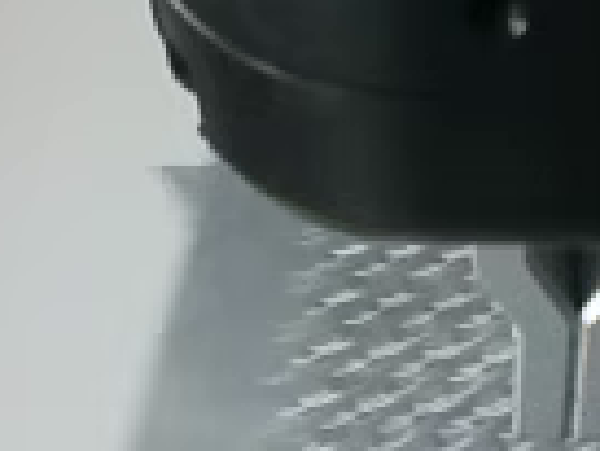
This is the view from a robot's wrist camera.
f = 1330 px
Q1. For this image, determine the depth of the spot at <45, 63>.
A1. 60.4cm

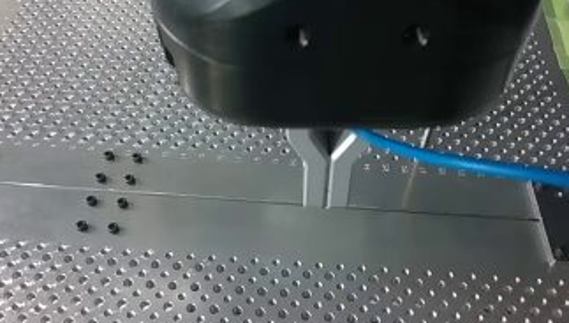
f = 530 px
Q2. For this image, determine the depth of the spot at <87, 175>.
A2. 56.0cm

